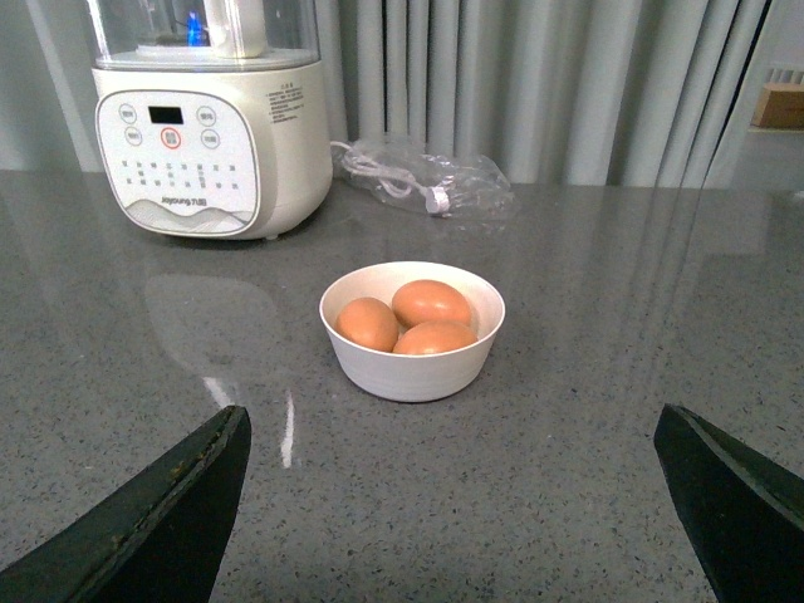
Right now, the white bowl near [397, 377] is 19.3 centimetres from the gripper tips.
The lateral move that lines the hand up with the cream Joyoung appliance is 17.6 centimetres left.
Distance from the fingertips to the uppermost egg near [422, 300]: 24.9 centimetres.
The approach depth from the fingertips to the cream Joyoung appliance is about 37.7 centimetres.
